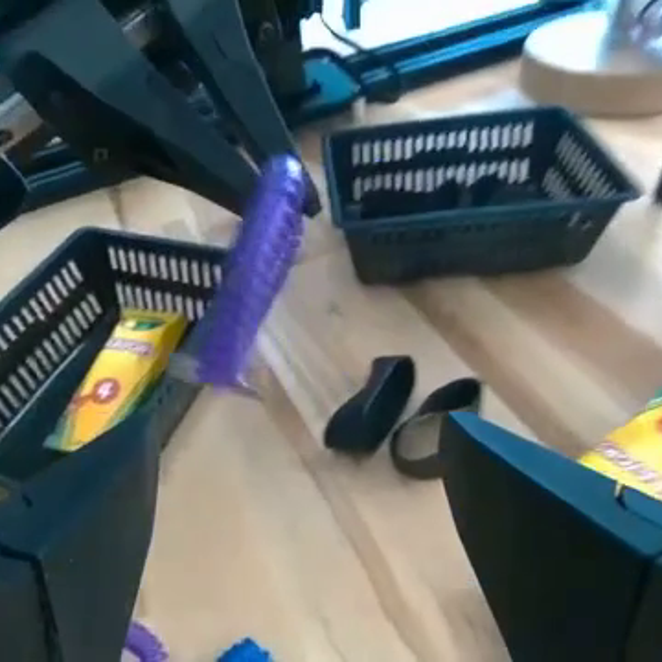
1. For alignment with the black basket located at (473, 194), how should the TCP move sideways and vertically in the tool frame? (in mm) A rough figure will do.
Depth aside, aligning with the black basket located at (473, 194) needs a move of 132 mm to the right and 2 mm up.
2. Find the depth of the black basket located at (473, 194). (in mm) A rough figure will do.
The camera sees the black basket located at (473, 194) at a depth of 392 mm.
